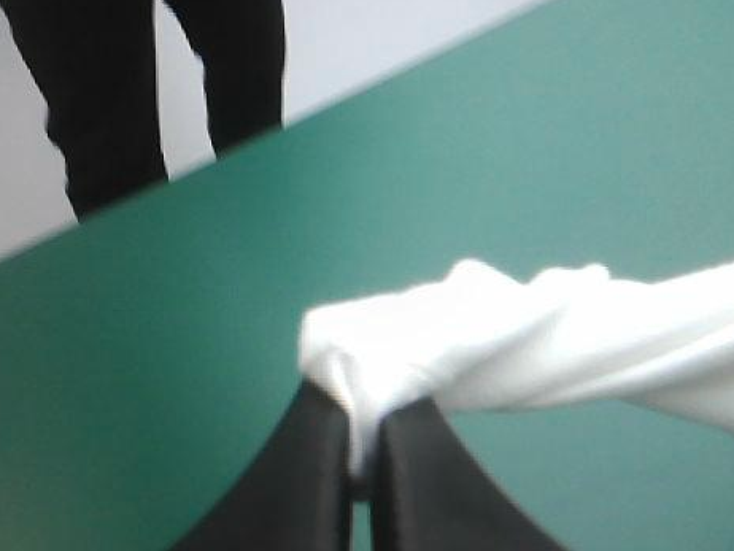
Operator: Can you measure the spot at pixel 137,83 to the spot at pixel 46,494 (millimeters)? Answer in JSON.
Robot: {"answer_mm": 684}
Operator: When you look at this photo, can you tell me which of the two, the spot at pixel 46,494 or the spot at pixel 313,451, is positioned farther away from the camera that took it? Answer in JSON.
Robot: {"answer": "spot at pixel 46,494"}
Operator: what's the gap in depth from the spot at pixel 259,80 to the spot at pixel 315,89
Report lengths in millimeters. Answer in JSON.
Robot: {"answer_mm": 491}
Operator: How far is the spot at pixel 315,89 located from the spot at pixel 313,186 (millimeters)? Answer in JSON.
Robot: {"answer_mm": 1227}
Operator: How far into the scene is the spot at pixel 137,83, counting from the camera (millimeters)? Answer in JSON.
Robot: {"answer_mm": 1071}
